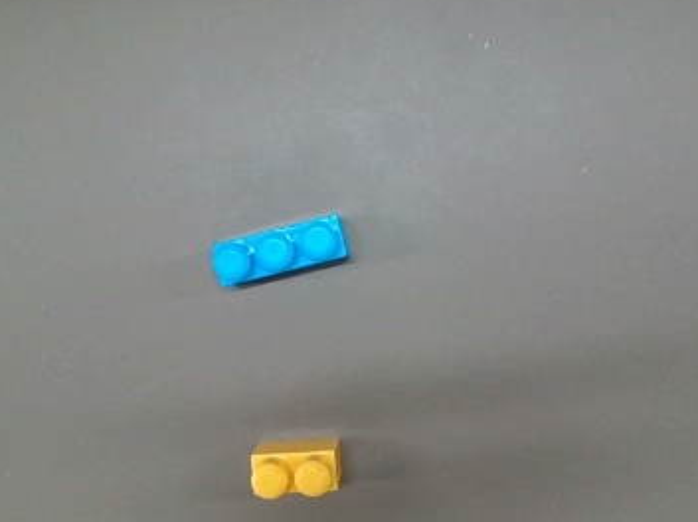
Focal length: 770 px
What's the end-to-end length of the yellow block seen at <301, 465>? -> Around 63mm
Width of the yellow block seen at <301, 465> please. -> Around 38mm
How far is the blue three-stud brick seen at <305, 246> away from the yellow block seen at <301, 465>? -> Around 158mm
